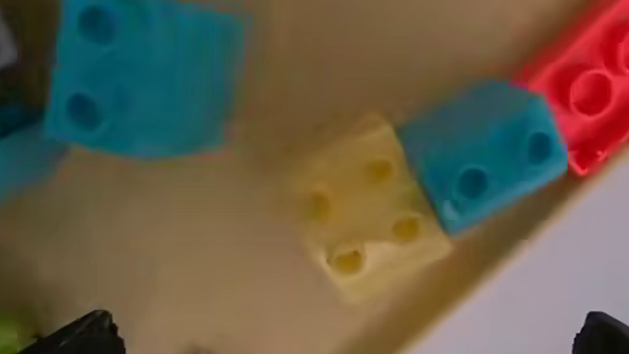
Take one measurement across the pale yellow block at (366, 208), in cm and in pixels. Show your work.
Physical size ~ 3.0 cm
Opposite edges: (306, 239), (416, 183)
Apparent size = sqrt((416 - 306)**2 + (239 - 183)**2) = 123 px
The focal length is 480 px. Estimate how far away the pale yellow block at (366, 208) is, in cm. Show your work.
Depth = focal length * physical size / apparent size = 480 * 3.0 / 123 = 11.7 cm
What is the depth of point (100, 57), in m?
0.088
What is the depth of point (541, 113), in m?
0.106
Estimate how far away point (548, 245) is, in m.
0.151
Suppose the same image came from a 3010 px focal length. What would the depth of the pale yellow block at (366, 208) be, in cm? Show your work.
Depth = focal length * physical size / apparent size = 3010 * 3.0 / 123 = 73.4 cm
